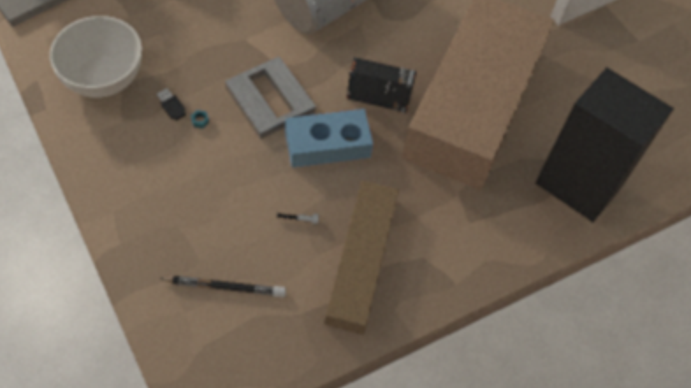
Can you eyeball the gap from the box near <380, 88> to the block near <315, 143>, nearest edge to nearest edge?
Around 2 cm.
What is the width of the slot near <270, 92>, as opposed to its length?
Around 2 cm.
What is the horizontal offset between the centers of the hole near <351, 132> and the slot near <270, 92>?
Around 9 cm.
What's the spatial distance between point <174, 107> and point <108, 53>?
Around 10 cm.
